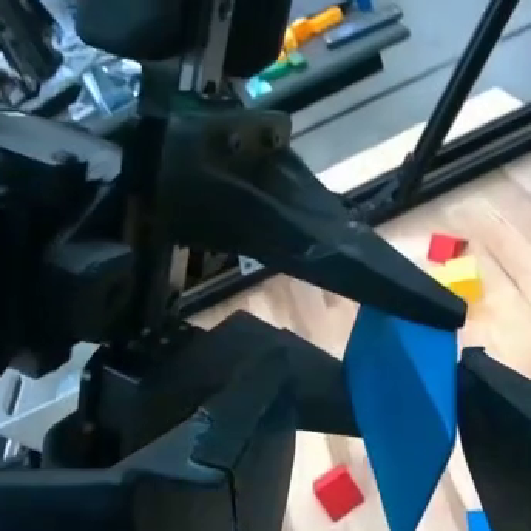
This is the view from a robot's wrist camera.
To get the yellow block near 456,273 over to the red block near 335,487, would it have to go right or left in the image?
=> left
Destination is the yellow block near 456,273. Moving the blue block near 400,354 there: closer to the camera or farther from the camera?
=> farther
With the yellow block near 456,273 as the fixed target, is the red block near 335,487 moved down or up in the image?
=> up
